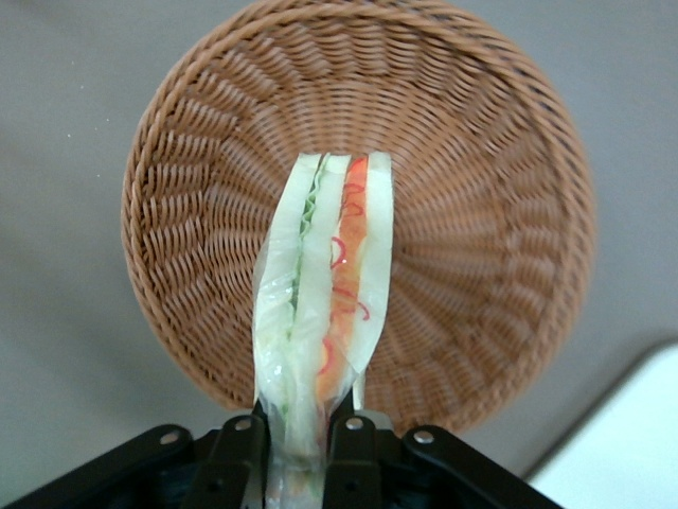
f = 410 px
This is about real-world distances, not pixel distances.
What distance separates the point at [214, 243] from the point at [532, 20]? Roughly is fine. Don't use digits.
twenty-six centimetres
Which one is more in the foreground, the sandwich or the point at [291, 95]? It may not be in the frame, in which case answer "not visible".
the sandwich
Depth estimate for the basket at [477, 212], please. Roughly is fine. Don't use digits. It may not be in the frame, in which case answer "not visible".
twenty-eight centimetres
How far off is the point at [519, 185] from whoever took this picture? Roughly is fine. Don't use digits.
twenty-six centimetres
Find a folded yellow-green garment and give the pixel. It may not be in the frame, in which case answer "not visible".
not visible
